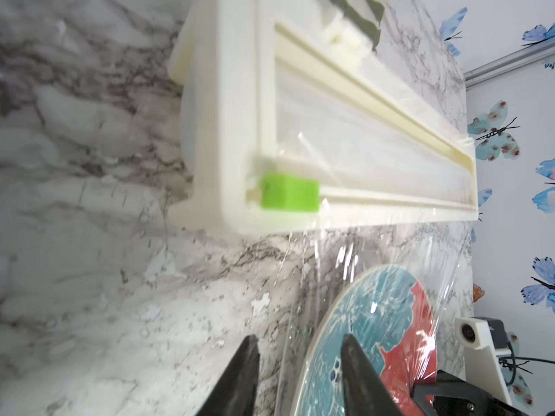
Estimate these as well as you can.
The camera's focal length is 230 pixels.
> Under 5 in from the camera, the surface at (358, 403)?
yes
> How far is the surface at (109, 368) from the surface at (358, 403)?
4.5 in
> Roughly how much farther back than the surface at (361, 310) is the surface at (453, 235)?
9.8 in
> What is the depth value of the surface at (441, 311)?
15.5 in
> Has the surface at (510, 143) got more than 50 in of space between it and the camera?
no
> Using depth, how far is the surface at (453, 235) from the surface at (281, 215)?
20.9 in
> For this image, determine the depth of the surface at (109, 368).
4.5 in
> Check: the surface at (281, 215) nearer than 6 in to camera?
yes
